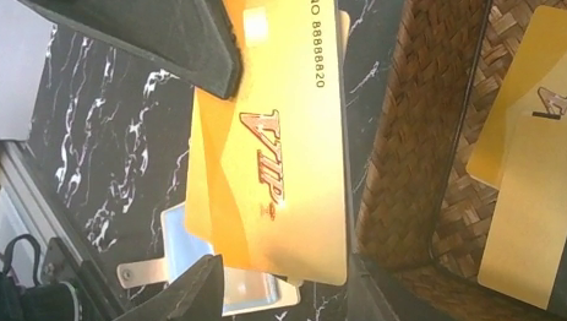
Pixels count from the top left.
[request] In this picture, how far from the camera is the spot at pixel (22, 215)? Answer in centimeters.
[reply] Looks like 74.2 centimeters.
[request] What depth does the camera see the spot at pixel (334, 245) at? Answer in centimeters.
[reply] The camera is 15.4 centimeters from the spot at pixel (334, 245).
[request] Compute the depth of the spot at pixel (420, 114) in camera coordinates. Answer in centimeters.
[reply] Approximately 26.8 centimeters.
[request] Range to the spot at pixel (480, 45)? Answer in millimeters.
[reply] Approximately 292 millimeters.
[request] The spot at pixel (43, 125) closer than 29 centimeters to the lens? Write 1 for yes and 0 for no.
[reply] 0
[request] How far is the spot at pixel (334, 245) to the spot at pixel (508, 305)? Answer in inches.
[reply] Close to 6.1 inches.
